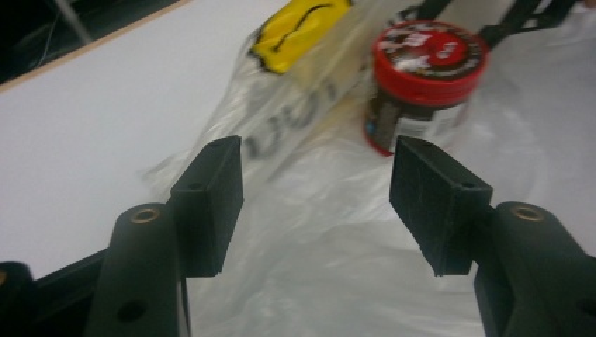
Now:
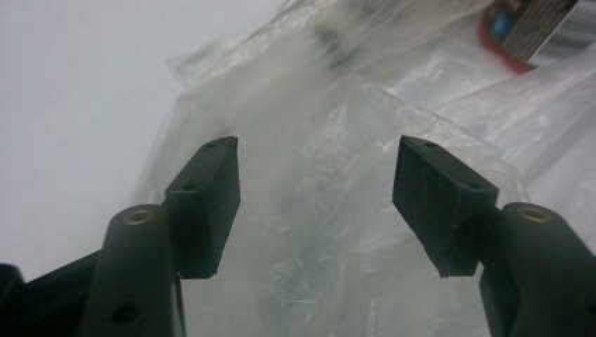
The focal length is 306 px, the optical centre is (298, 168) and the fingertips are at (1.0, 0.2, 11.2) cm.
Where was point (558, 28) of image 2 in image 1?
[398, 132]
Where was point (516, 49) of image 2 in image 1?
[382, 144]
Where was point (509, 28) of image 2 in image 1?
[375, 130]
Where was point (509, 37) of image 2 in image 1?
[376, 135]
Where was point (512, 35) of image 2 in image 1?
[377, 134]
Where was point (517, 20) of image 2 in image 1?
[377, 125]
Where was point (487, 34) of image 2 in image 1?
[366, 132]
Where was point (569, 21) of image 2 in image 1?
[403, 129]
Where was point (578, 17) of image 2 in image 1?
[405, 126]
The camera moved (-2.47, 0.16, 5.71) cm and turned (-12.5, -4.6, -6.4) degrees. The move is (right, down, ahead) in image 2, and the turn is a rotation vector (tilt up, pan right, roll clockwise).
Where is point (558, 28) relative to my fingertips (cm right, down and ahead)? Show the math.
In image 1: (398, 132)
Lens distortion: small
With the camera's turn undone = (398, 132) rotated by (12.5, 4.6, 6.4) degrees = (439, 73)
Disparity in x = 439 - 558 = -119 px
Pixels from centre = 439 - 298 = 141 px
Depth = (focal length * move right - pixels from centre * move ahead) / disparity = (306 * (-2.47) - 141 * 5.71) / (-119) = (-755.82 - 805.11) / (-119) = -1560.93 / (-119) = 13.1 cm
Right of the camera ≈ 11.3 cm
Down from the camera ≈ -6.1 cm
Offset = (right, down, depth) - fingertips = (11.3, -6.1, 13.1) - (1.0, 0.2, 11.2) = (10.3, -6.3, 1.9) cm
Would the fingertips close on that exact spot? no
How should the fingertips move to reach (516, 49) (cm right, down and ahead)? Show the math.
In image 1: (382, 144)
Lens distortion: small
With the camera's turn undone = (382, 144) rotated by (12.5, 4.6, 6.4) degrees = (419, 85)
Disparity in x = 419 - 516 = -97 px
Pixels from centre = 419 - 298 = 121 px
Depth = (focal length * move right - pixels from centre * move ahead) / disparity = (306 * (-2.47) - 121 * 5.71) / (-97) = (-755.82 - 690.91) / (-97) = -1446.73 / (-97) = 14.9 cm
Right of the camera ≈ 10.8 cm
Down from the camera ≈ -5.9 cm
Offset = (right, down, depth) - fingertips = (10.8, -5.9, 14.9) - (1.0, 0.2, 11.2) = (9.8, -6.1, 3.7) cm
Would the fingertips close on that exact spot? no
